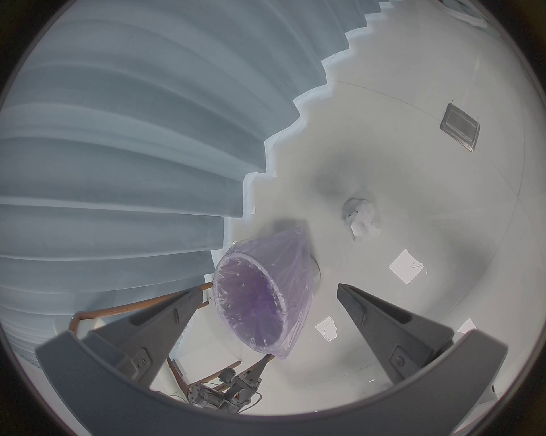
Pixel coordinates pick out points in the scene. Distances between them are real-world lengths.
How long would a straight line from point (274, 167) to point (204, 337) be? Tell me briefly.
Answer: approx 132.4 centimetres
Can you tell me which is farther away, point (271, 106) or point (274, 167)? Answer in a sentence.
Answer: Point (274, 167) is further.
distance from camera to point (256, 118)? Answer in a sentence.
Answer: That's 43.0 centimetres.
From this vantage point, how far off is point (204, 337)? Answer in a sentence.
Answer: I'd say 90.7 centimetres.
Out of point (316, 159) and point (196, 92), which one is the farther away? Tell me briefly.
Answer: Probably point (316, 159).
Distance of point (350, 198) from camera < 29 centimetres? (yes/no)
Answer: No.
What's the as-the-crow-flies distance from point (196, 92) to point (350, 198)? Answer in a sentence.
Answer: It's about 49.7 centimetres.
